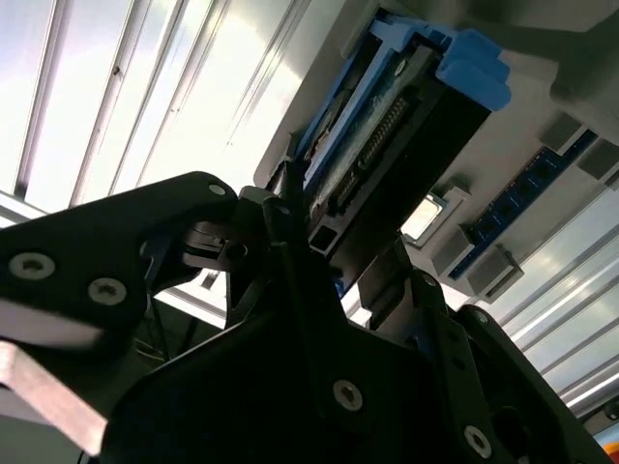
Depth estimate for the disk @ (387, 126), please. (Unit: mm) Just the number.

102

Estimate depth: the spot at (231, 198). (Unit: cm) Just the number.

10.7

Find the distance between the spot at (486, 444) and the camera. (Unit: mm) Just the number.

67

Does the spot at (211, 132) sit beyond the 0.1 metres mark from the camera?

yes

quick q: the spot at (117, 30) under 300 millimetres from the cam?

yes

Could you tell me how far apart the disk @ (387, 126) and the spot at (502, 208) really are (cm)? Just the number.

19.2

